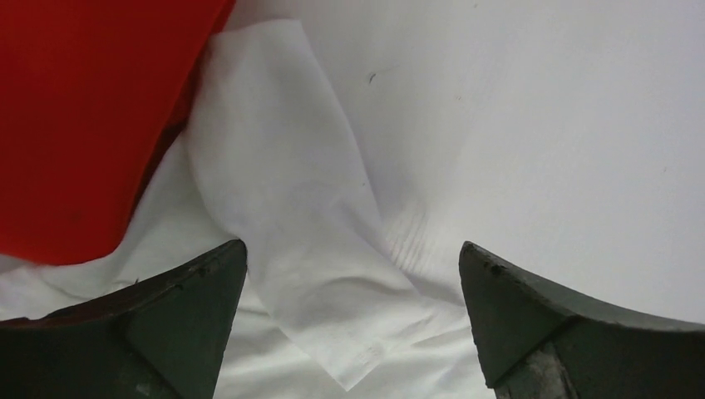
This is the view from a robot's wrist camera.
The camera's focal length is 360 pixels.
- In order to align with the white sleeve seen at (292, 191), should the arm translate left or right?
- left
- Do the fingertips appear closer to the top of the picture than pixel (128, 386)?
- yes
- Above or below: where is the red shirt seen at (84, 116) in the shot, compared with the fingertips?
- above
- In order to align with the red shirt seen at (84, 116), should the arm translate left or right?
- left
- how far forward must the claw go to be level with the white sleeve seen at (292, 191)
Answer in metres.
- 0.017 m
